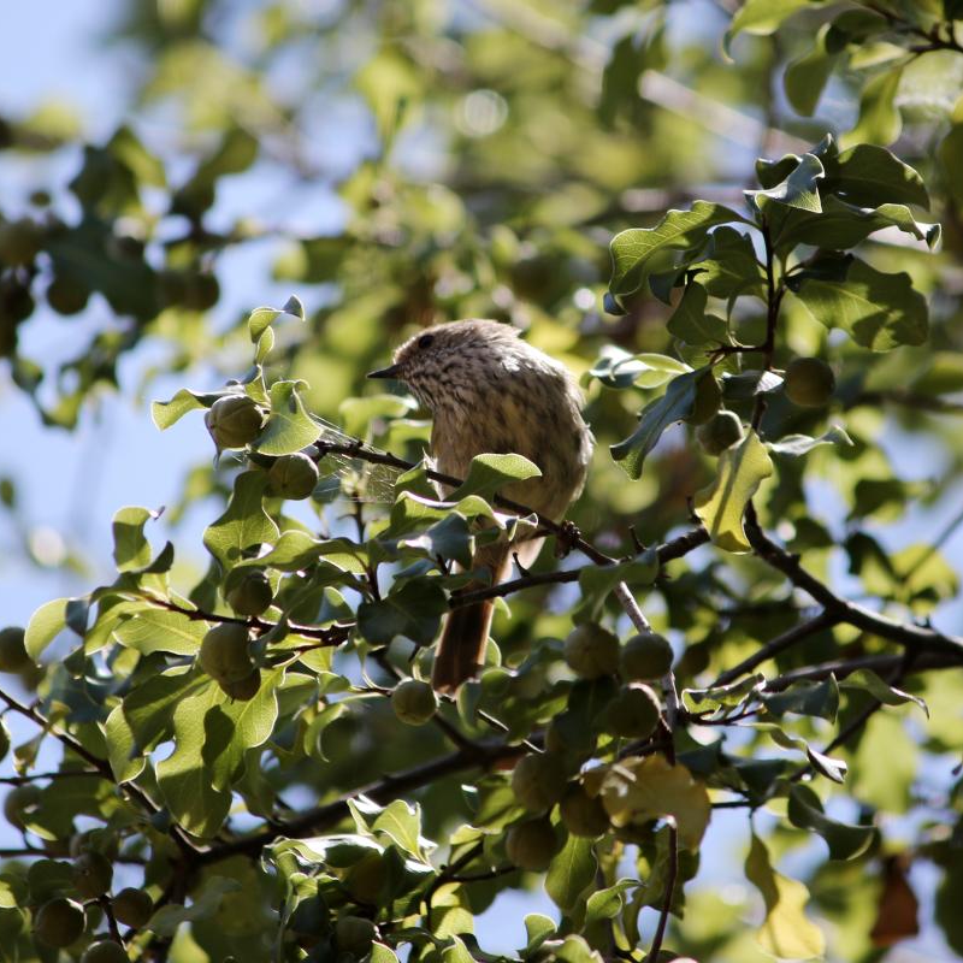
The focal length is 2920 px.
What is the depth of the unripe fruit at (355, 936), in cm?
475.4
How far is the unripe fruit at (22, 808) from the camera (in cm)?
588.3
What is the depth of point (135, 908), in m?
5.426
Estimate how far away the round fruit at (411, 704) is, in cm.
484.8
